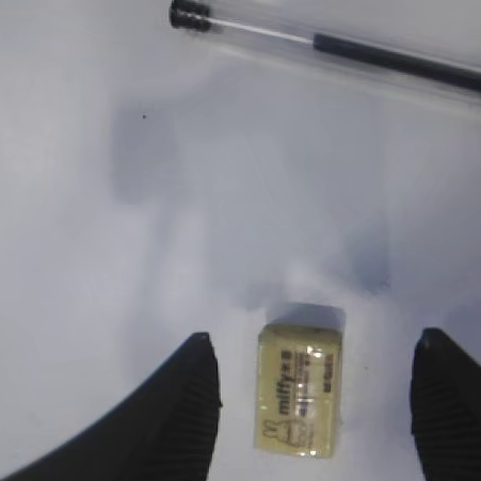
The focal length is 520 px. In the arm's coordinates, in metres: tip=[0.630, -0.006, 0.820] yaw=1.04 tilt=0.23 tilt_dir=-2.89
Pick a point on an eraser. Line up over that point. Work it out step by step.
Eraser: pixel (298, 388)
Spot straight below the gripper: (323, 304)
Offset right in the image ≈ -0.005 m
Offset up in the image ≈ -0.019 m
Image right, in the arm's axes = (cos(yaw), sin(yaw)) = (cos(1.04), sin(1.04)) = (0.506, 0.862)
Image up, in the arm's axes = (-sin(yaw), cos(yaw)) = (-0.862, 0.506)
Move = offset right × image right + offset up × image up = -0.005 × (0.506, 0.862) + (-0.019) × (-0.862, 0.506) = (0.014, -0.014) m
Goal = tip + move = (0.630, -0.006) + (0.014, -0.014) = (0.644, -0.020) m
Length of the move = √(0.014² + (-0.014)²) = 0.01980 m
Lined up before moving (within 0.02 m)? 0.01980 < 0.02, so yes
